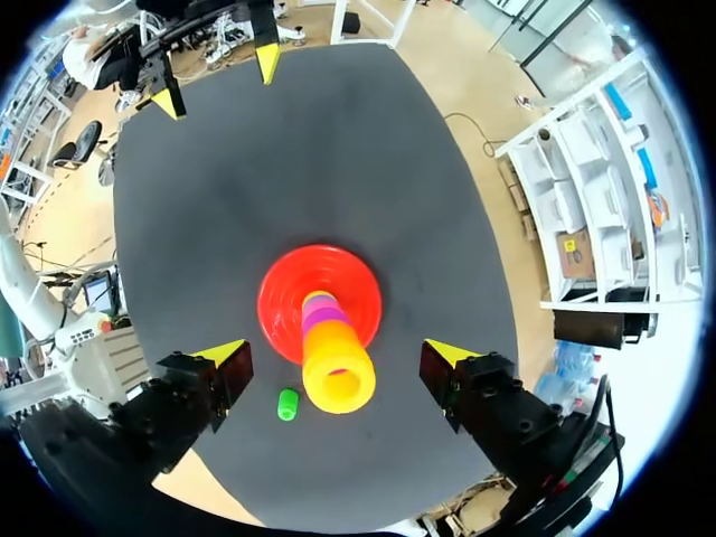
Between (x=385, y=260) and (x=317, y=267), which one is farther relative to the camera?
(x=385, y=260)

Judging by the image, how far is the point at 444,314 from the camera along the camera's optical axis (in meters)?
0.354

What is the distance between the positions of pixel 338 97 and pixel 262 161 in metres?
0.188

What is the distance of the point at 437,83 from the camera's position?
126.0cm

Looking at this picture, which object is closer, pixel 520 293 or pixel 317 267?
pixel 317 267

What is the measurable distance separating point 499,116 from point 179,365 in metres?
2.142

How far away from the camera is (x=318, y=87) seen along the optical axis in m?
0.356

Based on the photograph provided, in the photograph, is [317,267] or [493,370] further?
[317,267]

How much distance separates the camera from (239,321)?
313 mm

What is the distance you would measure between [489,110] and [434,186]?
5.607ft

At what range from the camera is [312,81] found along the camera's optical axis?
0.356m

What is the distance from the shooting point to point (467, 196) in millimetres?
376

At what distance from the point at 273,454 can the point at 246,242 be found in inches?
14.50

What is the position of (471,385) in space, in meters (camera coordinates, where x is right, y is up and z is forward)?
(0.041, -0.040, 0.061)

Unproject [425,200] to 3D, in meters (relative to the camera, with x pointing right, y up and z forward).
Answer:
(0.133, 0.099, 0.364)

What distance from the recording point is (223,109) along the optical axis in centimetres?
33.0

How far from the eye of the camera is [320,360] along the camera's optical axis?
8.9 cm
